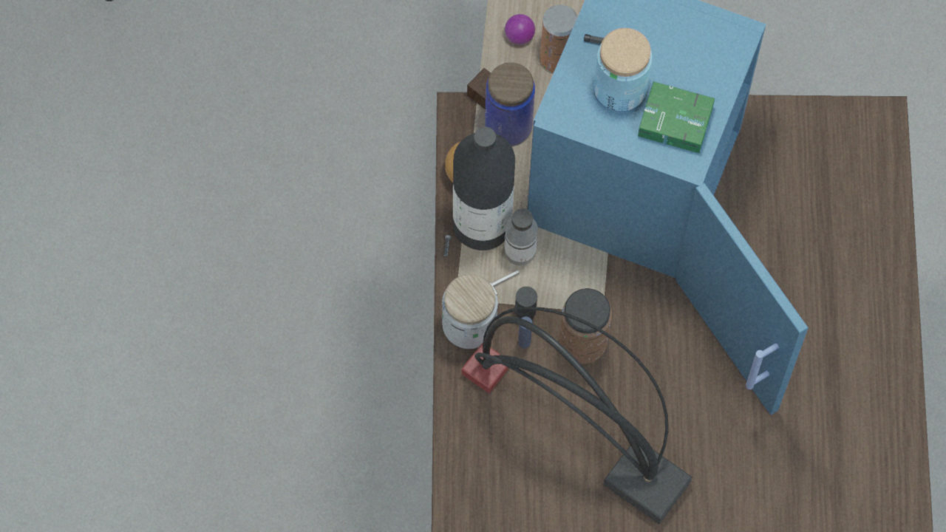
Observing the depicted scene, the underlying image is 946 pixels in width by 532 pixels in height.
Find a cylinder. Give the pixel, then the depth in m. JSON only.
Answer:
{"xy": [525, 335], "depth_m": 3.833}

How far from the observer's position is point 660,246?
12.605 ft

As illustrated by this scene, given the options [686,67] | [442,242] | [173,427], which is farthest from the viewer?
[173,427]

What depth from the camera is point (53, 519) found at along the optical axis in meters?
4.743

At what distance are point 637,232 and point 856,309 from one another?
1.174 ft

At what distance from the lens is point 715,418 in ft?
12.624

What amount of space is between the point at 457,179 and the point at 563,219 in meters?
0.219

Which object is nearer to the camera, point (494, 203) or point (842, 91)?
point (494, 203)

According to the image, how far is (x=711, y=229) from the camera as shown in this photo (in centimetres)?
363.8

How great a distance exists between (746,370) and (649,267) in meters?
0.222

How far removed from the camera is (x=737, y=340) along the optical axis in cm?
379.7

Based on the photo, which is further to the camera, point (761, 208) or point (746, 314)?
point (761, 208)

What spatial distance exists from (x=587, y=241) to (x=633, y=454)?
340mm

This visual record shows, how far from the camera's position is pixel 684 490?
12.472 feet

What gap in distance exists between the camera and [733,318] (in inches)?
148.11

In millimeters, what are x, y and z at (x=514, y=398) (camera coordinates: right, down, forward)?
(60, 193, 3857)

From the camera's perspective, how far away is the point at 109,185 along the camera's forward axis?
16.353ft

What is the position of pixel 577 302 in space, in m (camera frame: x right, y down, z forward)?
(0.148, 0.052, 3.765)
